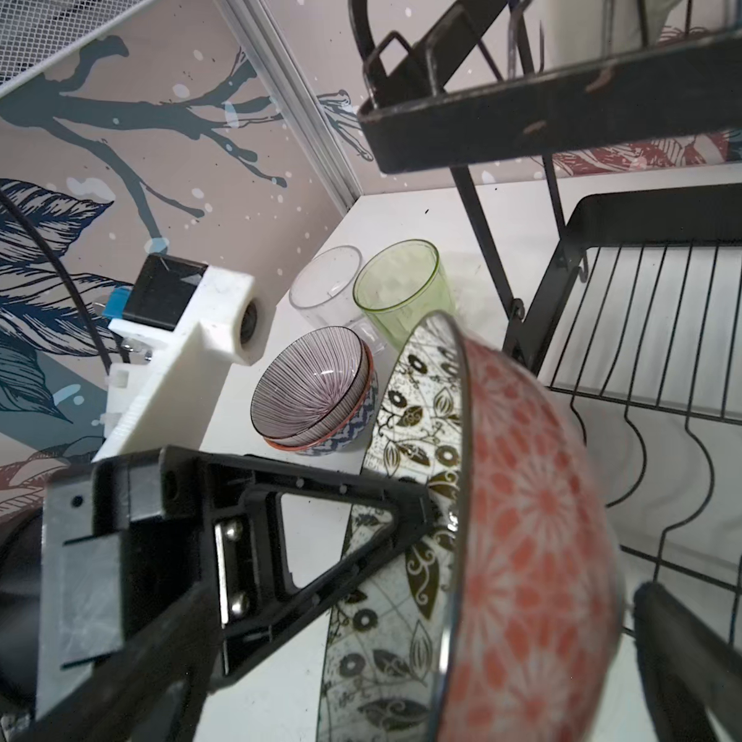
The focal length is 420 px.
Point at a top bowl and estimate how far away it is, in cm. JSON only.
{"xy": [307, 382], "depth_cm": 40.3}
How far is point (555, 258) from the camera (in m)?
0.321
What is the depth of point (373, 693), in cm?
12.9
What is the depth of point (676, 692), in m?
0.080
